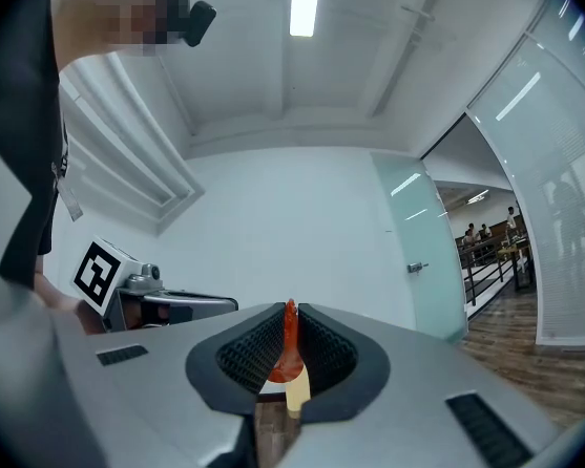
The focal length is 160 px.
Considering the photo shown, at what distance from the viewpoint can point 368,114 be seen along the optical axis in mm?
1988

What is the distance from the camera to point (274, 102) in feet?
5.503

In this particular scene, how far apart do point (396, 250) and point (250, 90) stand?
8.258 ft

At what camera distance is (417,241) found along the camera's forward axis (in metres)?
1.354

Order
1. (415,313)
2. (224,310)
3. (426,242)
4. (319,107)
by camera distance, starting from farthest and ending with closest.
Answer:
(319,107), (426,242), (415,313), (224,310)

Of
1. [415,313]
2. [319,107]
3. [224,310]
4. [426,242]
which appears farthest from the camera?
[319,107]

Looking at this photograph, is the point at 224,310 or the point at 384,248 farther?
the point at 384,248

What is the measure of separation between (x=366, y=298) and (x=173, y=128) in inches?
107.99

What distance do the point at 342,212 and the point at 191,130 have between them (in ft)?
7.381

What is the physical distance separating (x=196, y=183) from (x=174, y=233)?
1.745 feet

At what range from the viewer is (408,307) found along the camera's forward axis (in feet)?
4.030

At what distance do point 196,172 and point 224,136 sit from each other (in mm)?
688

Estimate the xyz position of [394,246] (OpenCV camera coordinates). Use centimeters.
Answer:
(99.5, 12.2, 139.1)

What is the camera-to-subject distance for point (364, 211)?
4.836ft

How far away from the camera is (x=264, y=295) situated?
1.242 metres

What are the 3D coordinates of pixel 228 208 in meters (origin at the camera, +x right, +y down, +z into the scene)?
(-0.602, -0.240, 1.426)

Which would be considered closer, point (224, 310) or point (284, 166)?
point (224, 310)

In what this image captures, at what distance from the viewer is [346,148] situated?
1685mm

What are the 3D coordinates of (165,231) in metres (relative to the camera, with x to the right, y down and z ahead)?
(-1.262, -0.021, 1.343)

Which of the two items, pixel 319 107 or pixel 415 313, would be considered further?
pixel 319 107

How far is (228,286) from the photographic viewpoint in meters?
1.245

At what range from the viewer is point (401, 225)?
141.0 cm

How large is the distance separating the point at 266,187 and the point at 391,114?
7.634 feet
